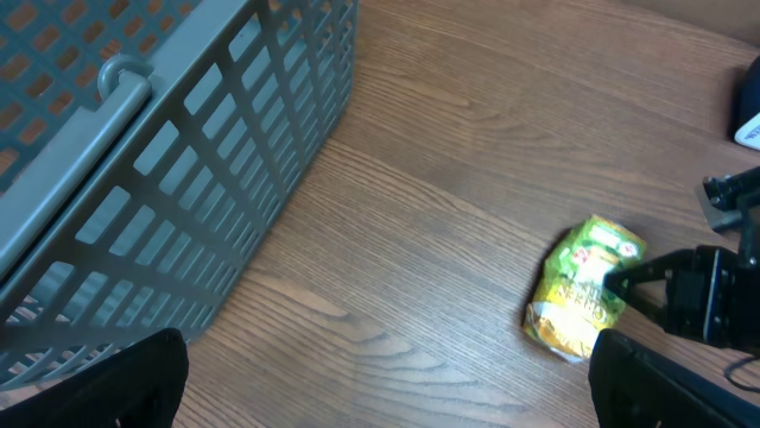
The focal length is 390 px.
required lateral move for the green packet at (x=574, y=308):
right
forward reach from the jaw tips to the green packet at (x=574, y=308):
19.9cm
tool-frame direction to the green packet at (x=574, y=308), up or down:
down
